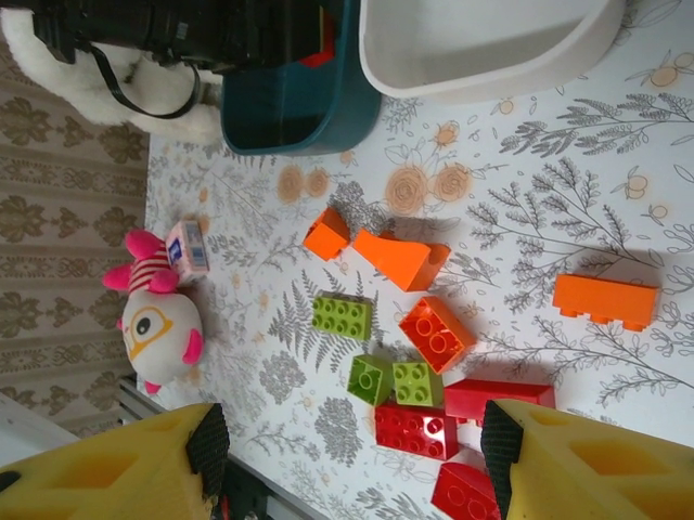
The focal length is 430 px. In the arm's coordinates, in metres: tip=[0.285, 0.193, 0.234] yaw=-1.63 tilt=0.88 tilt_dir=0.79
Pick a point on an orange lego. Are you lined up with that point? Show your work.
Orange lego: pixel (608, 300)
Where the gripper would land if lowered vertically: (595, 338)
Error right in the image: about 0.015 m
Error up in the image: about 0.023 m
Image right, in the arm's axes = (cos(yaw), sin(yaw)) = (cos(-1.63), sin(-1.63)) = (-0.059, -0.998)
Image up, in the arm's axes = (-sin(yaw), cos(yaw)) = (0.998, -0.059)
Move = error right * image right + error up * image up = 0.015 * (-0.059, -0.998) + 0.023 * (0.998, -0.059) = (0.022, -0.016) m
Goal = tip + move = (0.285, 0.193) + (0.022, -0.016) = (0.307, 0.177) m
Distance to move = sqrt(0.022^2 + (-0.016)^2) = 0.027 m
Lined up (within 0.02 m)? 0.027 >= 0.02, so no
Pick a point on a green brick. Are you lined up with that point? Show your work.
Green brick: pixel (418, 385)
Where the gripper would land if lowered vertically: (595, 338)
Error right in the image: about -0.117 m
Error up in the image: about -0.039 m
Image right, in the arm's axes = (cos(yaw), sin(yaw)) = (cos(-1.63), sin(-1.63)) = (-0.059, -0.998)
Image up, in the arm's axes = (-sin(yaw), cos(yaw)) = (0.998, -0.059)
Move = error right * image right + error up * image up = -0.117 * (-0.059, -0.998) + (-0.039) * (0.998, -0.059) = (-0.032, 0.119) m
Goal = tip + move = (0.285, 0.193) + (-0.032, 0.119) = (0.253, 0.312) m
Distance to move = sqrt((-0.032)^2 + 0.119^2) = 0.123 m
Lined up (within 0.02 m)? 0.123 >= 0.02, so no
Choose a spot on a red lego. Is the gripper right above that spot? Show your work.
Red lego: pixel (420, 430)
Where the gripper would land if lowered vertically: (595, 338)
Error right in the image: about -0.117 m
Error up in the image: about -0.072 m
Image right, in the arm's axes = (cos(yaw), sin(yaw)) = (cos(-1.63), sin(-1.63)) = (-0.059, -0.998)
Image up, in the arm's axes = (-sin(yaw), cos(yaw)) = (0.998, -0.059)
Move = error right * image right + error up * image up = -0.117 * (-0.059, -0.998) + (-0.072) * (0.998, -0.059) = (-0.065, 0.121) m
Goal = tip + move = (0.285, 0.193) + (-0.065, 0.121) = (0.220, 0.314) m
Distance to move = sqrt((-0.065)^2 + 0.121^2) = 0.137 m
Lined up (within 0.02 m)? 0.137 >= 0.02, so no
